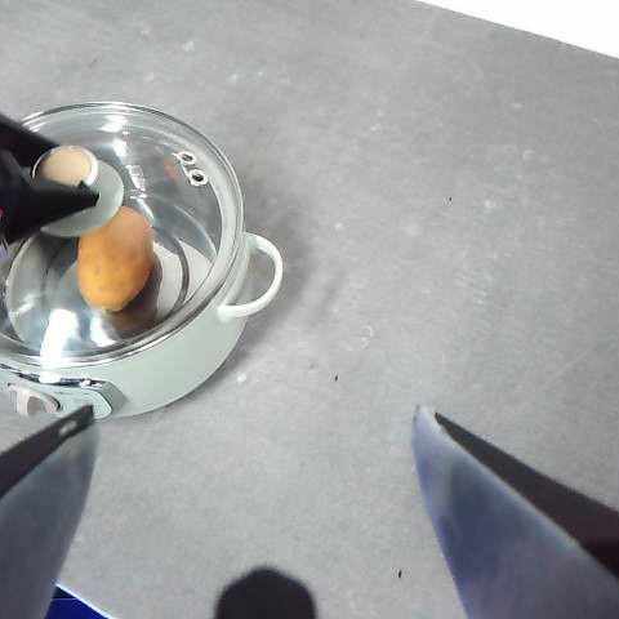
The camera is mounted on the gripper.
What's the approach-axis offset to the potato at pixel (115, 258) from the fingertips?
roughly 33.3 centimetres

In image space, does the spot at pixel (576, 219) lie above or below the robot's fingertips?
above

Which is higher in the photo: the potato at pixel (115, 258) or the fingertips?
the potato at pixel (115, 258)

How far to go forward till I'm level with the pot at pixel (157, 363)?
roughly 26.4 centimetres

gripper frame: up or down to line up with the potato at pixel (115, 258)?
down

